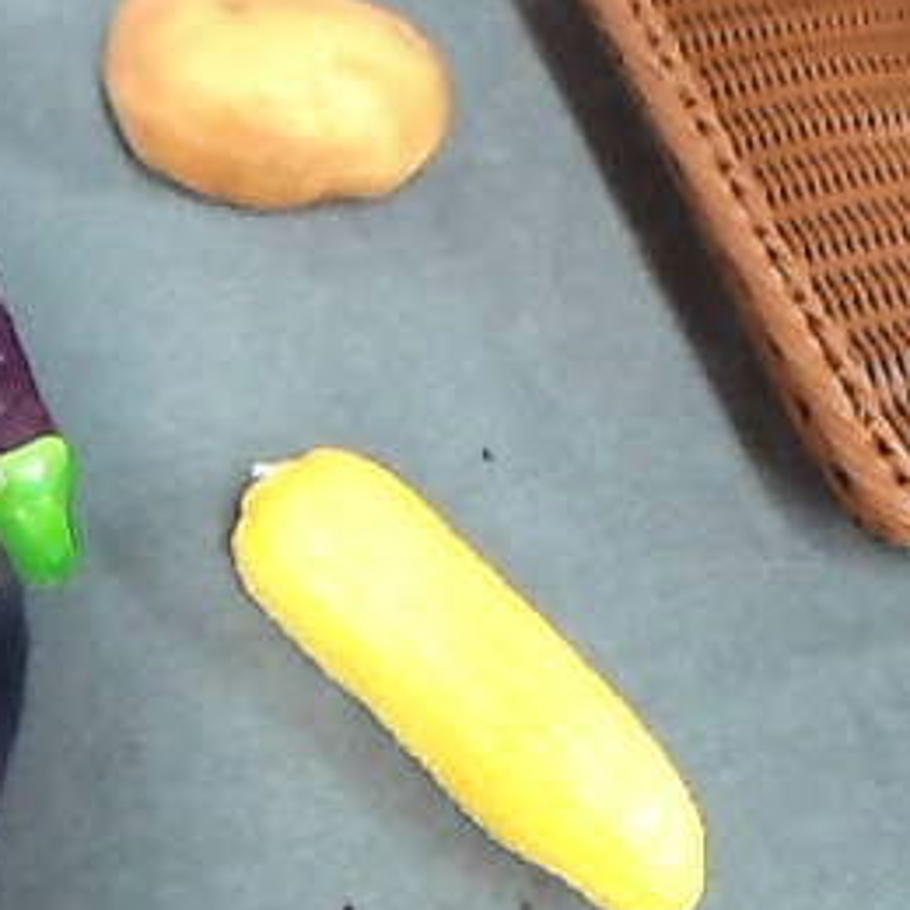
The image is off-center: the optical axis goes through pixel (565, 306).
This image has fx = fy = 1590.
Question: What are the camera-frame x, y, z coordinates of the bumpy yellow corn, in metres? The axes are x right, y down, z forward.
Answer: [-0.048, 0.055, 0.350]

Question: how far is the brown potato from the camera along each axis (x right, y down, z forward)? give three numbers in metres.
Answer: [-0.076, -0.055, 0.409]

